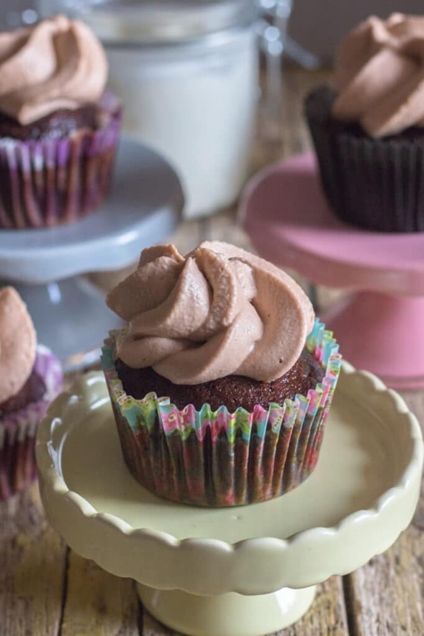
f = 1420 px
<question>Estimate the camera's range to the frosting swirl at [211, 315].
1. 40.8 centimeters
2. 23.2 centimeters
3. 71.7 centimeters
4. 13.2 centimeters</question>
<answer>1. 40.8 centimeters</answer>
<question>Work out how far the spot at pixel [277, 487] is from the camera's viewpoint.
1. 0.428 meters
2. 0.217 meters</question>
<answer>1. 0.428 meters</answer>
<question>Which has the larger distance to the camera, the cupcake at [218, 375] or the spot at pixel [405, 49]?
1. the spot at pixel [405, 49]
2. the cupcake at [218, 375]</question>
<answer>1. the spot at pixel [405, 49]</answer>
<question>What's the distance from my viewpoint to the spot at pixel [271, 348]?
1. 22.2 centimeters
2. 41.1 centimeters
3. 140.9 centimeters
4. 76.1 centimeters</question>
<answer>2. 41.1 centimeters</answer>
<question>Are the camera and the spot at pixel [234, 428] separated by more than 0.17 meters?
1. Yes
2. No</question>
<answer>1. Yes</answer>
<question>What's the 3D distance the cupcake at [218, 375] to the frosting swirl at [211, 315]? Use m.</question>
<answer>0.017 meters</answer>
